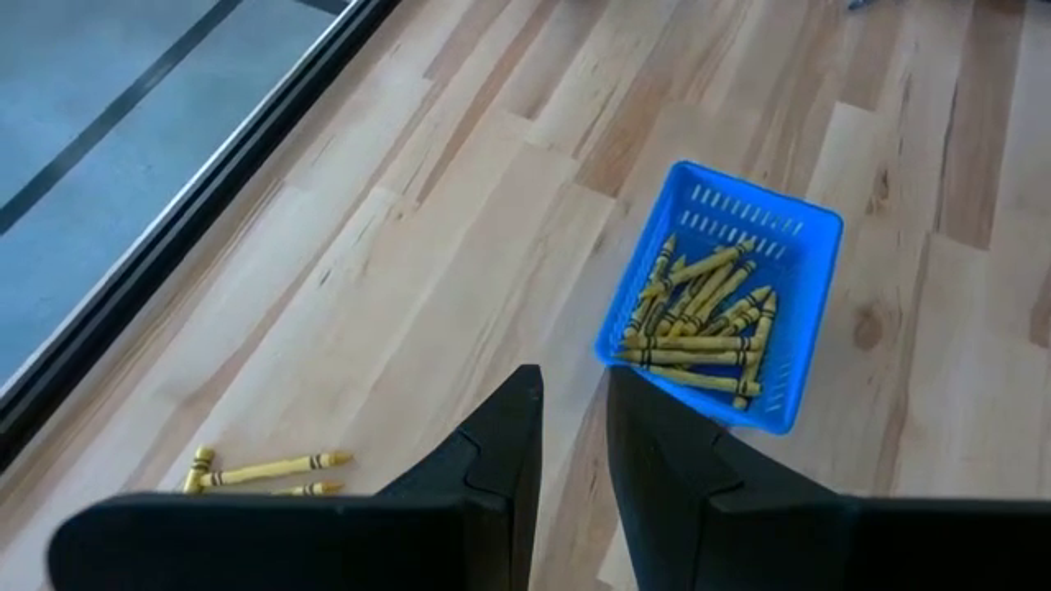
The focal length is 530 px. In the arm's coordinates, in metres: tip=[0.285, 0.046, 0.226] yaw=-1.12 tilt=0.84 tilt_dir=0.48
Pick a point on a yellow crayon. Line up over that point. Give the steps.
Yellow crayon: pixel (312, 462)
Where the gripper would land: (558, 516)
Error right in the picture: about -0.152 m
Error up in the picture: about 0.030 m
Picture right, in the arm's axes = (cos(yaw), sin(yaw)) = (cos(-1.12), sin(-1.12)) = (0.436, -0.900)
Picture up, in the arm's axes = (-sin(yaw), cos(yaw)) = (0.900, 0.436)
Move = error right * picture right + error up * picture up = -0.152 * (0.436, -0.900) + 0.030 * (0.900, 0.436) = (-0.039, 0.150) m
Goal = tip + move = (0.285, 0.046) + (-0.039, 0.150) = (0.246, 0.196) m
Length of the move = sqrt((-0.039)^2 + 0.150^2) = 0.155 m
Lined up already (within 0.02 m)? 0.155 >= 0.02, so no
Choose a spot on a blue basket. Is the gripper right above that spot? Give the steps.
Blue basket: pixel (713, 207)
Where the gripper would land: (558, 516)
Error right in the picture: about 0.112 m
Error up in the picture: about 0.196 m
Picture right, in the arm's axes = (cos(yaw), sin(yaw)) = (cos(-1.12), sin(-1.12)) = (0.436, -0.900)
Picture up, in the arm's axes = (-sin(yaw), cos(yaw)) = (0.900, 0.436)
Move = error right * picture right + error up * picture up = 0.112 * (0.436, -0.900) + 0.196 * (0.900, 0.436) = (0.225, -0.015) m
Goal = tip + move = (0.285, 0.046) + (0.225, -0.015) = (0.510, 0.031) m
Length of the move = sqrt(0.225^2 + (-0.015)^2) = 0.225 m
Lined up (within 0.02 m)? 0.225 >= 0.02, so no
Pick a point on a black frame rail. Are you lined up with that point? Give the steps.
Black frame rail: pixel (45, 383)
Where the gripper would land: (558, 516)
Error right in the picture: about -0.335 m
Error up in the picture: about 0.078 m
Picture right, in the arm's axes = (cos(yaw), sin(yaw)) = (cos(-1.12), sin(-1.12)) = (0.436, -0.900)
Picture up, in the arm's axes = (-sin(yaw), cos(yaw)) = (0.900, 0.436)
Move = error right * picture right + error up * picture up = -0.335 * (0.436, -0.900) + 0.078 * (0.900, 0.436) = (-0.076, 0.336) m
Goal = tip + move = (0.285, 0.046) + (-0.076, 0.336) = (0.209, 0.382) m
Length of the move = sqrt((-0.076)^2 + 0.336^2) = 0.344 m
Lined up (within 0.02 m)? 0.344 >= 0.02, so no
